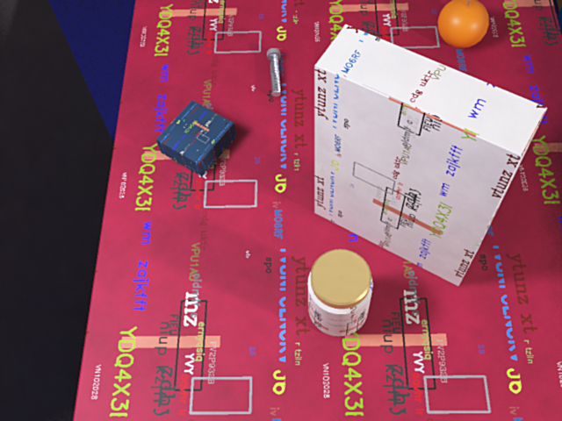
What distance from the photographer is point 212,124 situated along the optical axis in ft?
2.837

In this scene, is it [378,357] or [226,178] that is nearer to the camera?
[378,357]

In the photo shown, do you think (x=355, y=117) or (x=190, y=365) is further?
(x=190, y=365)

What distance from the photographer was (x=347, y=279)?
2.248 feet

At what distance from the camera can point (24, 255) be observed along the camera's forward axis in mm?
1215

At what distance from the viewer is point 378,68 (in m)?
0.589

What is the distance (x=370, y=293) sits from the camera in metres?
0.697

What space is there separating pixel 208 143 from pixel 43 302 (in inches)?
24.90

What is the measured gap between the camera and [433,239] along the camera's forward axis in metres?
0.723

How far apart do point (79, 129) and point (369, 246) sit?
93.1 centimetres

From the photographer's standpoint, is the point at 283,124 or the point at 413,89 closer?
the point at 413,89

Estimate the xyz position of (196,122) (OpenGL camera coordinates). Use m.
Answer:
(-0.108, 0.113, -0.868)

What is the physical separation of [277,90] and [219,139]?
0.382 ft

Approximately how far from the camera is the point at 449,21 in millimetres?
907

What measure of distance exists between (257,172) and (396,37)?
11.54 inches

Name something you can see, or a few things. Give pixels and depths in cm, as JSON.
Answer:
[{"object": "bolt", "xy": [274, 70], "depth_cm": 92.5}, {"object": "box", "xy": [197, 138], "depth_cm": 85.6}, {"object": "jar", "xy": [339, 292], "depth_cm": 67.9}]

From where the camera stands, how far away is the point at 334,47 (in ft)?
1.976

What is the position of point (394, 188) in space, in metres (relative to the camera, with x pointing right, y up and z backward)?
(0.115, 0.023, -0.684)
